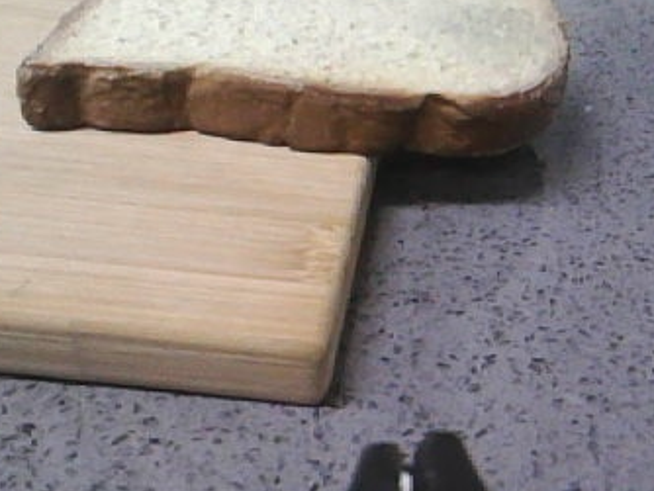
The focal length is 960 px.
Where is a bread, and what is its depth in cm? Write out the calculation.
Position in the image: (306, 45)
Edge pixels: (59, 24), (567, 66)
Apparent size = √((567 - 59)² + (66 - 24)²) = 510 px
Real size ≈ 13.6 cm
Depth = focal length · real size / apparent size = 960 · 13.6 / 510 = 25.6 cm
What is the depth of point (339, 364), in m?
0.206
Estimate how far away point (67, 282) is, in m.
0.197
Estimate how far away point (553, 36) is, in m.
0.278
